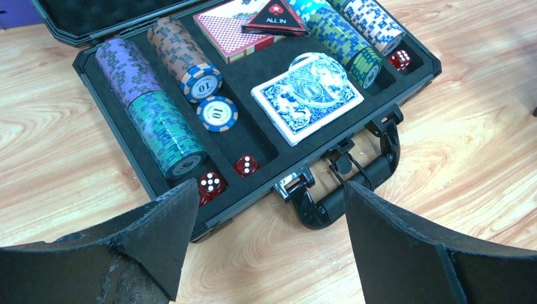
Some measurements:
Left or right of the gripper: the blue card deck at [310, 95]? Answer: Right.
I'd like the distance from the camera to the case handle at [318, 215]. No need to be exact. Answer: About 25 cm.
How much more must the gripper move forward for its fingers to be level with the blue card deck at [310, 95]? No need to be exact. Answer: About 12 cm.
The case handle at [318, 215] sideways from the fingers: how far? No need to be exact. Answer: Right 4 cm.
